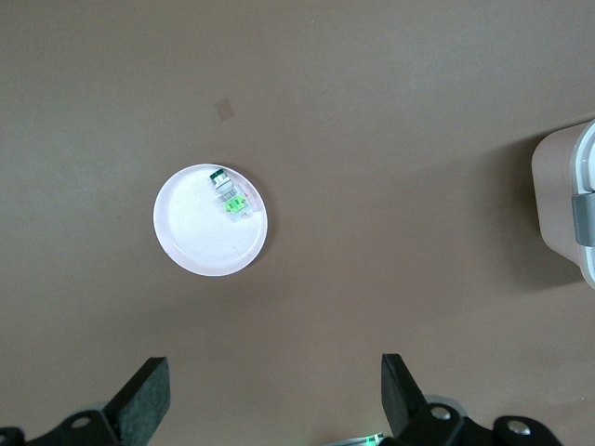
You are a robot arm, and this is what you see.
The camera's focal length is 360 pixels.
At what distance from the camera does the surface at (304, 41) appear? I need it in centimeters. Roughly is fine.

Maybe 53 centimeters.

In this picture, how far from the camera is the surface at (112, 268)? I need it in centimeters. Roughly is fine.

62 centimeters from the camera.

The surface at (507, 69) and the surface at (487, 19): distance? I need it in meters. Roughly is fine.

Approximately 0.08 meters.

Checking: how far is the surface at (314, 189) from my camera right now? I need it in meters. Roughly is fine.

It's roughly 0.58 meters from the lens.

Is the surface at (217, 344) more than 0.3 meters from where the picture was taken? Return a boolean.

true

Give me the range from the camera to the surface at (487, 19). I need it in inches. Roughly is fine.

That's 20 inches.

